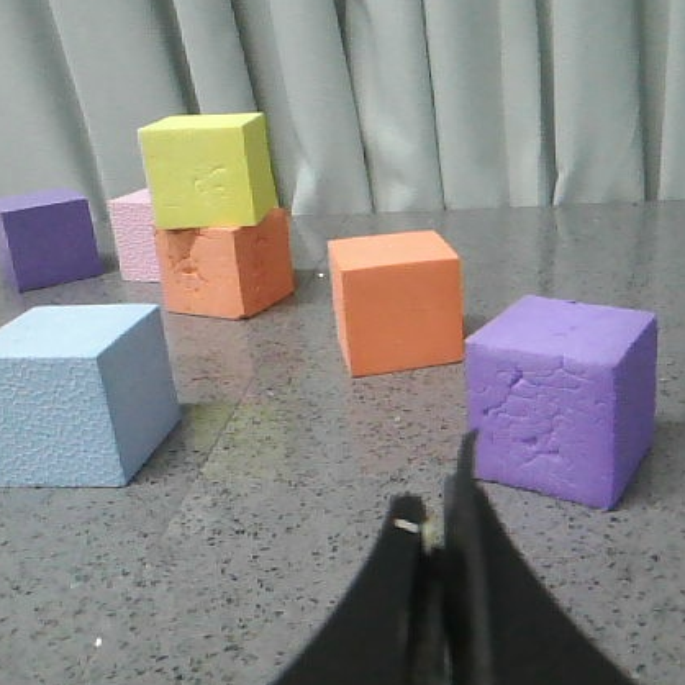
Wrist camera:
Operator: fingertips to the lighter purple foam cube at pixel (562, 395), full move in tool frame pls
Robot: Right 4.5 cm, down 5.1 cm and forward 16.5 cm
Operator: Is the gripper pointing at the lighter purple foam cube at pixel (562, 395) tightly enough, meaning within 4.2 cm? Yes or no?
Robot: No
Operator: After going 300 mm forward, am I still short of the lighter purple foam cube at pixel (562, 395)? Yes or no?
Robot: No
